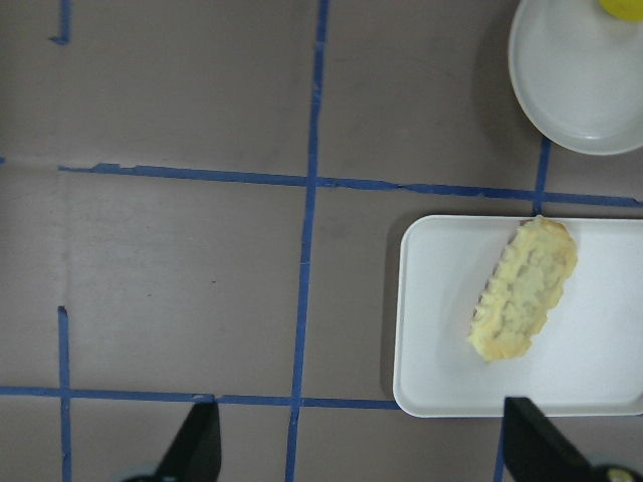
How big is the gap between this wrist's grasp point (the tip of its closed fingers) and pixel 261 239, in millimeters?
333

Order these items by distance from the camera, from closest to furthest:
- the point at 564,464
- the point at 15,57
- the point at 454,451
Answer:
1. the point at 564,464
2. the point at 15,57
3. the point at 454,451

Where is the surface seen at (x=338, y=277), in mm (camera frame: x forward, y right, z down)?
(490, 15, 38)

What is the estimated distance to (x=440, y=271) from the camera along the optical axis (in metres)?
0.493

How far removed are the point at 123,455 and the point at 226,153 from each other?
0.347 metres

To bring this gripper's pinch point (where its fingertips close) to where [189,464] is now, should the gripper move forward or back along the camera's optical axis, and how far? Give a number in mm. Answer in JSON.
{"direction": "back", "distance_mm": 46}

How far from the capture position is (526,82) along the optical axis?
45.7 cm

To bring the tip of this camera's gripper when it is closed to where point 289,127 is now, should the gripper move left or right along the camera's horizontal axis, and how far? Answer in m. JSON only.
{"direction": "left", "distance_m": 0.045}

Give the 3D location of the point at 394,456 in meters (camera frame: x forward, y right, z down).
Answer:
(0.524, 0.079, 0.242)

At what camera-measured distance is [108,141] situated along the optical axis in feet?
1.492

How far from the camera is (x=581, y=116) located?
47.0 cm

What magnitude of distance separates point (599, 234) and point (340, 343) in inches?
11.78

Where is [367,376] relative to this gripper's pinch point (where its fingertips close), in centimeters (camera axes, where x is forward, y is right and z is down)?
(34.8, 3.6, 8.9)

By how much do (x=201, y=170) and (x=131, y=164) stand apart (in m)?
0.068

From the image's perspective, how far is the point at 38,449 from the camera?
0.503 m

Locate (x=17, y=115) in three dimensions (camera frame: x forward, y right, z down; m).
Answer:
(0.447, -0.294, -0.120)

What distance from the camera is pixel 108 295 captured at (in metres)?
0.480

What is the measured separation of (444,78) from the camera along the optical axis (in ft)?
1.523

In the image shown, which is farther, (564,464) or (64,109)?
(64,109)

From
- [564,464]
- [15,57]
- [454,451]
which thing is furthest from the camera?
[454,451]

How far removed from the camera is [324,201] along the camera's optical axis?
47.7cm

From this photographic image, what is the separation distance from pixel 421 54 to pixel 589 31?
0.549 feet

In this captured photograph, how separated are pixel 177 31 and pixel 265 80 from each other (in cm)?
9.4

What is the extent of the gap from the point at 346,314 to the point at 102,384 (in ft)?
0.880

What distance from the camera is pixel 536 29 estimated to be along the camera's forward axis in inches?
17.80

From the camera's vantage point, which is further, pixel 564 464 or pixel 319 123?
pixel 319 123
